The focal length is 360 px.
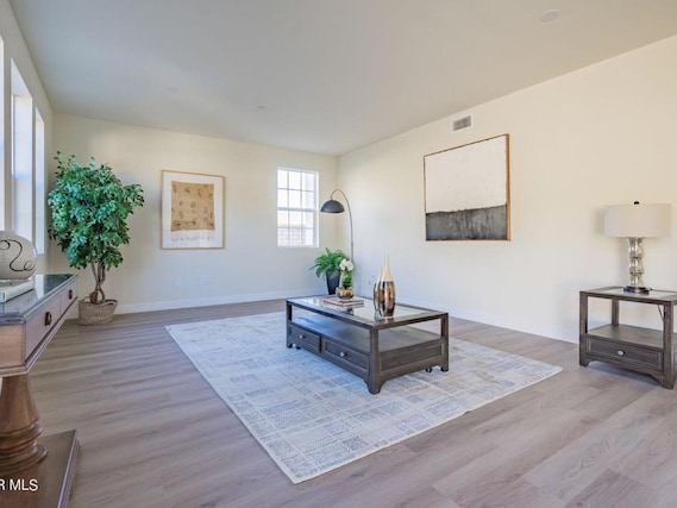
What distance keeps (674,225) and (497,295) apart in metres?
1.79

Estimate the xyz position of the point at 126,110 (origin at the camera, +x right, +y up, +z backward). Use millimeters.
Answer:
(-2735, 1857, -4654)

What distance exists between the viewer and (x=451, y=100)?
4385mm

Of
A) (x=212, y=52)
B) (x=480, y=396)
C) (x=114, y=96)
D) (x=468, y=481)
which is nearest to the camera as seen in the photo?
(x=468, y=481)

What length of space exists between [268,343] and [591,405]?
8.73 ft

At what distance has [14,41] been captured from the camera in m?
2.81

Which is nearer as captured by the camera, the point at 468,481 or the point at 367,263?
the point at 468,481

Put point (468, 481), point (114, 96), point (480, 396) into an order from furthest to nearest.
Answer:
point (114, 96) → point (480, 396) → point (468, 481)

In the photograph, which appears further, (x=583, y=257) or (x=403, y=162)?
(x=403, y=162)

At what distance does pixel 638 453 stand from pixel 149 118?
5881 millimetres

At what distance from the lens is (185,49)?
125 inches

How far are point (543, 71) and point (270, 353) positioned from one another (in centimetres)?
383

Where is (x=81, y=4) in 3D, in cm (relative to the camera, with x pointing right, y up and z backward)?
(-185, 180, -259)

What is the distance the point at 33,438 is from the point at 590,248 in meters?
4.40

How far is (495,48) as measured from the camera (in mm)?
3209

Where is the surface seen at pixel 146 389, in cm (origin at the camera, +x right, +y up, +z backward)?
(-134, -95, -252)

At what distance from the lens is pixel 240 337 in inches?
152

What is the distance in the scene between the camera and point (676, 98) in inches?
120

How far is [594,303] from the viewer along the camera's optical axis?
11.9ft

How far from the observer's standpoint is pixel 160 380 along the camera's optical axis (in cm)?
270

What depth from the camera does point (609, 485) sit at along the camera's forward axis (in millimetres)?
1558

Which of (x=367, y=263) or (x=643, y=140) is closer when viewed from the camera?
(x=643, y=140)

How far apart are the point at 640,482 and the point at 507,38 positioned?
315 centimetres
